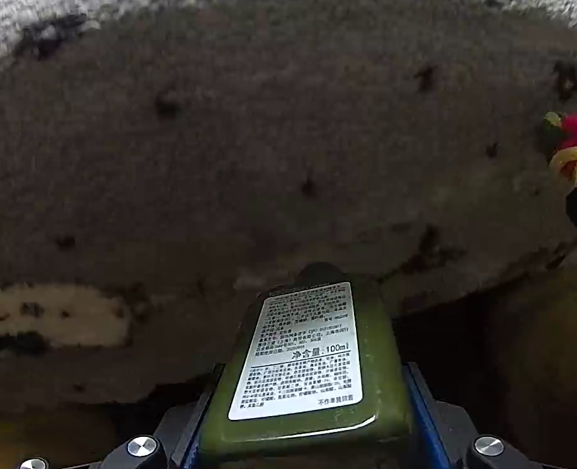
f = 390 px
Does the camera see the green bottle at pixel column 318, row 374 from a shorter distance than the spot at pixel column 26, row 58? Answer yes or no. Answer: yes
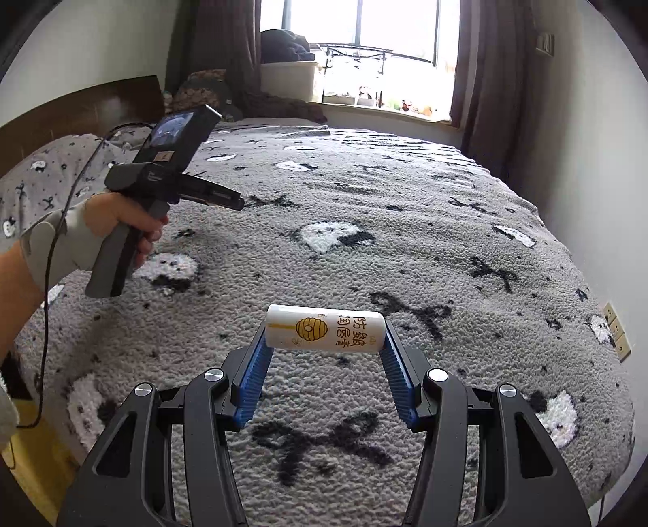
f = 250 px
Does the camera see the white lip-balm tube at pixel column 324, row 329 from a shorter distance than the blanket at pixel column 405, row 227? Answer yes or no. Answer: yes
